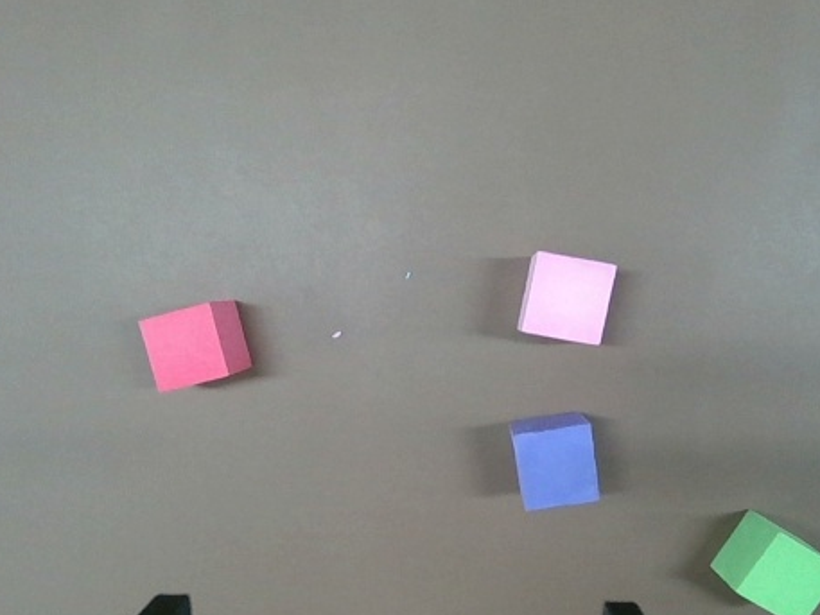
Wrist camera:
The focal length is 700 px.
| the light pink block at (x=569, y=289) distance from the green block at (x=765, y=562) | 26.2 centimetres |
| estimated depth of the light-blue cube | 53.5 centimetres |
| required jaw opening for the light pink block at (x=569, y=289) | 6.2 centimetres |
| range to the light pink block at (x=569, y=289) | 52.4 centimetres |
